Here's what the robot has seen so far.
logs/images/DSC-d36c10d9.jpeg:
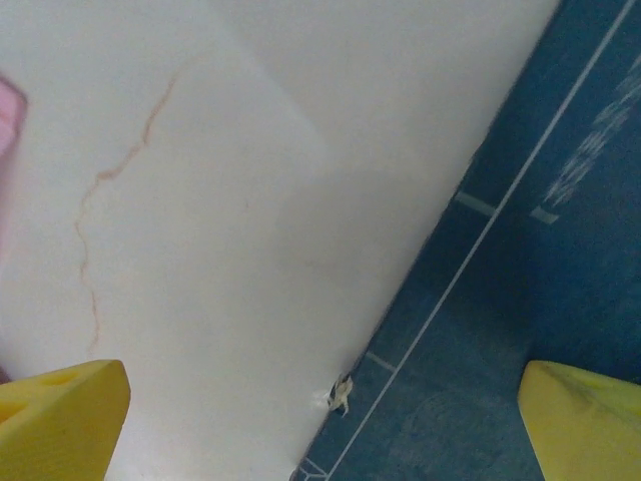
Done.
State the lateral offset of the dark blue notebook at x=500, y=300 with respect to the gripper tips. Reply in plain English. Maybe 1.6 in to the right.
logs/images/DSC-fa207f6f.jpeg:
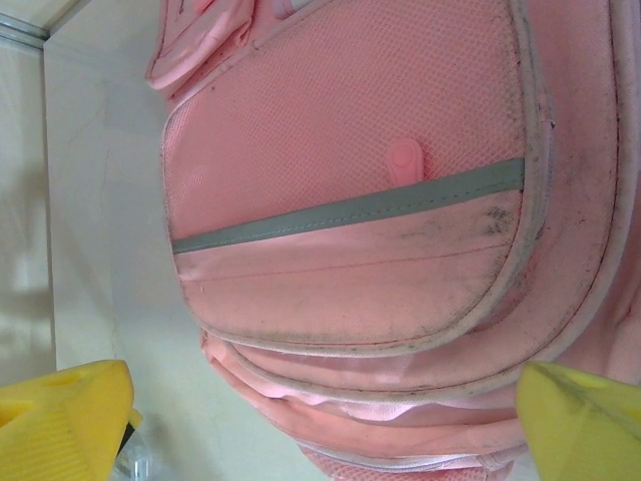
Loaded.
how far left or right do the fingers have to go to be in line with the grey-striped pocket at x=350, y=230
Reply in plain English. 0.4 in to the right or so.
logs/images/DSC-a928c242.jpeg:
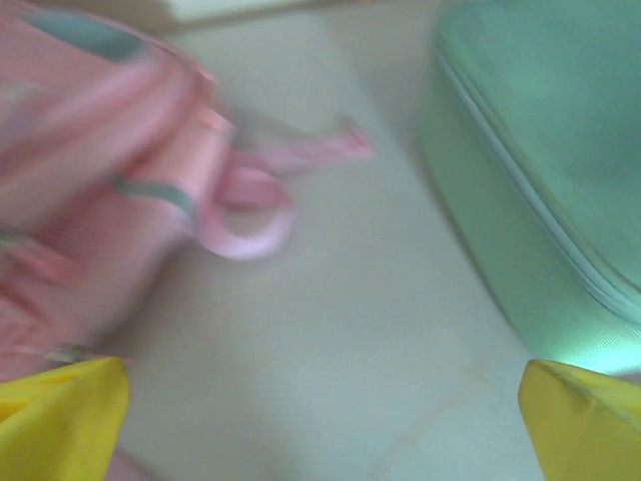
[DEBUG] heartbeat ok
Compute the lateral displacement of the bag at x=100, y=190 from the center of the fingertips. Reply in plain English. Just about 5.0 in to the left.
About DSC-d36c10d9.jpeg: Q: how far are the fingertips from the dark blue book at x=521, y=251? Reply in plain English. 2.1 in, roughly.
